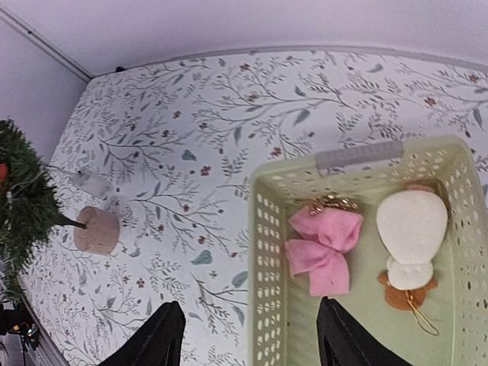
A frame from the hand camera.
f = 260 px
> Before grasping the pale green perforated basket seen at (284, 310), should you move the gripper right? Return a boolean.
True
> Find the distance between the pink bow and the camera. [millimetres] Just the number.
257
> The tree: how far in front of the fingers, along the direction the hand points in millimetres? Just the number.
127
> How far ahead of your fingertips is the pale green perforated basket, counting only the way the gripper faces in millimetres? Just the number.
112
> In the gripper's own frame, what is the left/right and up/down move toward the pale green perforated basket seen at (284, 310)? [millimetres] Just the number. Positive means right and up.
(42, -151)
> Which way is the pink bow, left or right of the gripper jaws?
right
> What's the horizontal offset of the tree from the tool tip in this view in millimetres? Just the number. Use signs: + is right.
-240
